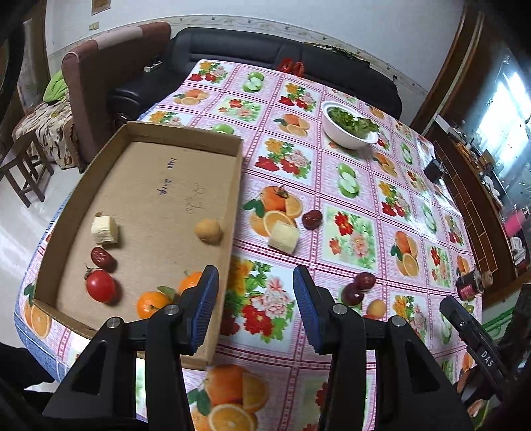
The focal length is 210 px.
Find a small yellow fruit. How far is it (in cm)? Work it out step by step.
Pixel: (209, 231)
Edges: (195, 227), (222, 234)
Size in the image = √((222 - 195)² + (234 - 227)²) = 28 px
True size ≈ 3.1 cm
Distance = focal length × true size / size in the image = 210 × 3.1 / 28 = 23.2 cm
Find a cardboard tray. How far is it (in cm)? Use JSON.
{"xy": [159, 178], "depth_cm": 26.3}
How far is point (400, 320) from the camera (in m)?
0.062
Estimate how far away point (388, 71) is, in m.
1.104
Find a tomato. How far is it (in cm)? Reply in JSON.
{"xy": [100, 284], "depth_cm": 14.7}
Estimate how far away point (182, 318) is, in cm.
7.2
